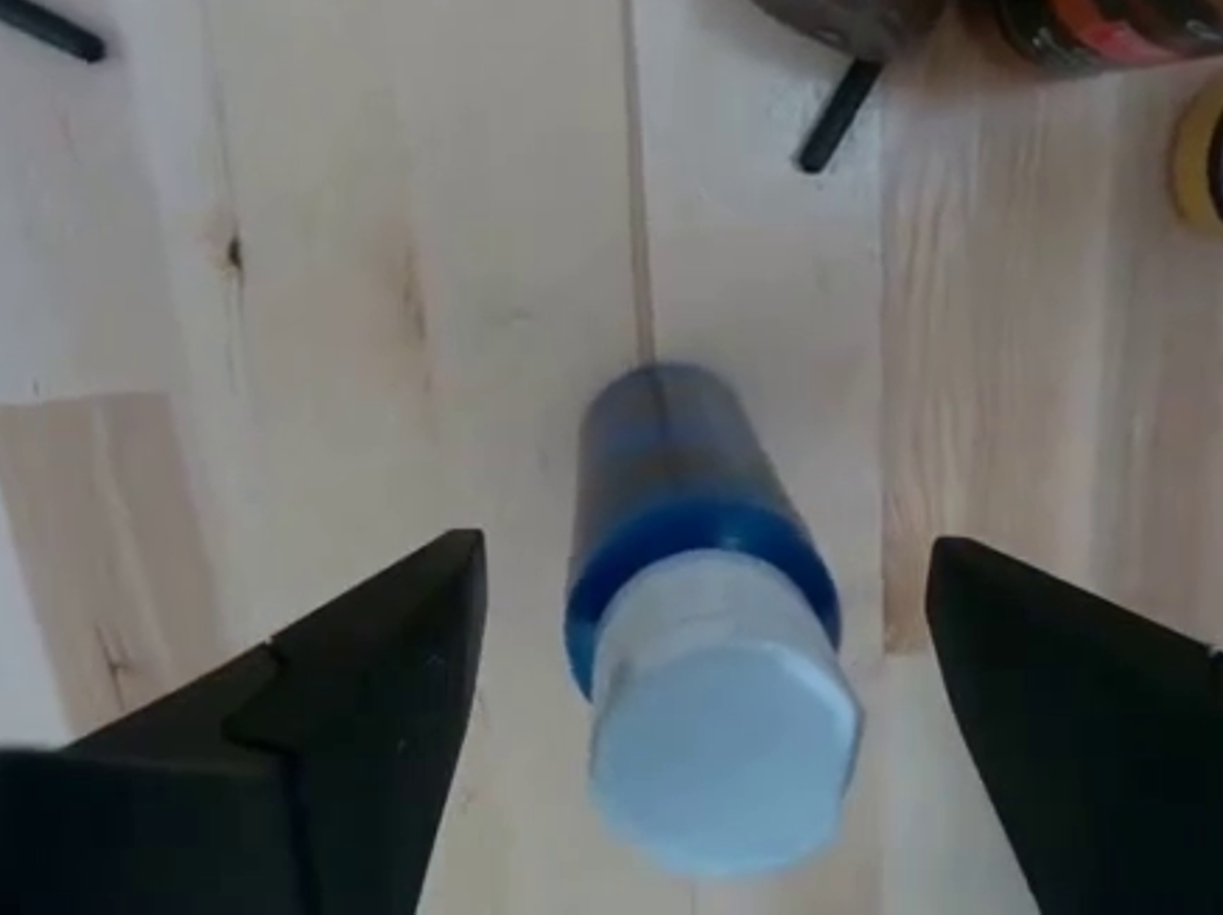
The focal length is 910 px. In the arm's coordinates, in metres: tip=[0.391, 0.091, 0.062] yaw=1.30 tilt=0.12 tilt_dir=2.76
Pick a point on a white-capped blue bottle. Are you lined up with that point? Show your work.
White-capped blue bottle: pixel (692, 605)
Where the gripper would land: (711, 568)
Gap right in the picture ≈ -0.004 m
Gap up in the picture ≈ 0.004 m
Picture right, in the arm's axes = (cos(yaw), sin(yaw)) = (cos(1.30), sin(1.30)) = (0.267, 0.964)
Picture up, in the arm's axes = (-sin(yaw), cos(yaw)) = (-0.964, 0.267)
Move = gap right × picture right + gap up × picture up = -0.004 × (0.267, 0.964) + 0.004 × (-0.964, 0.267) = (-0.005, -0.003) m
Target = tip + move = (0.391, 0.091) + (-0.005, -0.003) = (0.386, 0.088) m
Distance to move = √((-0.005)² + (-0.003)²) = 0.006 m
Lined up (within 0.02 m)? 0.006 < 0.02, so yes
